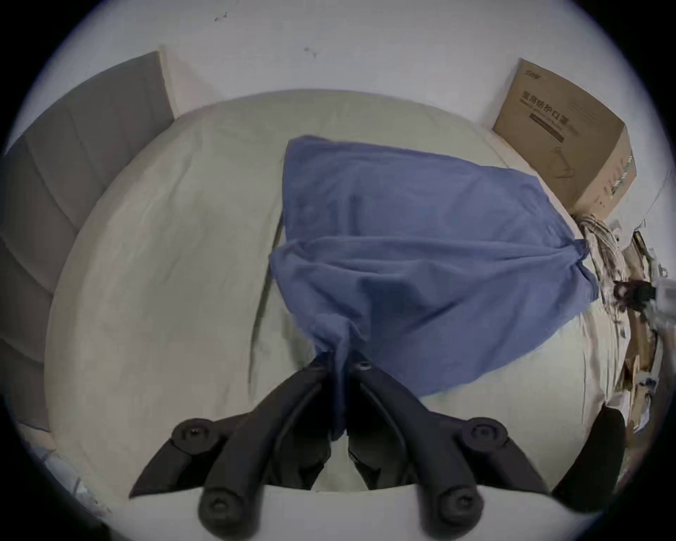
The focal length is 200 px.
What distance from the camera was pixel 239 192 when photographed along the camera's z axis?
21.7 centimetres

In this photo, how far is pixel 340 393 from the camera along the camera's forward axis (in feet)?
0.283

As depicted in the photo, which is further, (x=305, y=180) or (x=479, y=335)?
(x=305, y=180)

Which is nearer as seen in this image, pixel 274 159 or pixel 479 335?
pixel 479 335

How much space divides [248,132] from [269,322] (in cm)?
37.9

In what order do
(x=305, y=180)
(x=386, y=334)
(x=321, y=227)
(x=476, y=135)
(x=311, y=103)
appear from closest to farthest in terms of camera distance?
(x=386, y=334)
(x=321, y=227)
(x=305, y=180)
(x=311, y=103)
(x=476, y=135)

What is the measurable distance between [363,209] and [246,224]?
0.126 meters

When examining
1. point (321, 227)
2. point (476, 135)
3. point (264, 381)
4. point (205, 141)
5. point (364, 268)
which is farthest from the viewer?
point (476, 135)

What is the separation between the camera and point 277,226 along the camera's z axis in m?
0.193

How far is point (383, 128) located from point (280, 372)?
463 millimetres

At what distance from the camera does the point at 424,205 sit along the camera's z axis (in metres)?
0.226

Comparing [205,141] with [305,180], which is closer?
[305,180]

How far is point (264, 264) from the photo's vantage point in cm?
17.1

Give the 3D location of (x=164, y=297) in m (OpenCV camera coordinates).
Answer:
(-0.167, 0.025, 0.145)

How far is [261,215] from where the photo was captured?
0.199 m

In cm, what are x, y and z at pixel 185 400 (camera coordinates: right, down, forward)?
(-12.2, 10.3, 10.6)

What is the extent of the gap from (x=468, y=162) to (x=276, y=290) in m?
0.437

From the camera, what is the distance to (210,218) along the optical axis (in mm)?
194

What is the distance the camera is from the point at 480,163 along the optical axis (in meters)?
0.341

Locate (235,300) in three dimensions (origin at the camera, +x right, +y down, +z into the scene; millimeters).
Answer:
(-86, 24, 152)

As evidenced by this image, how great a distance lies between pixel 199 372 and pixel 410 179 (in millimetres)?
327

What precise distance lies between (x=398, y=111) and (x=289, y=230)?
22.00 inches

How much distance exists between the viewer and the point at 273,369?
129mm
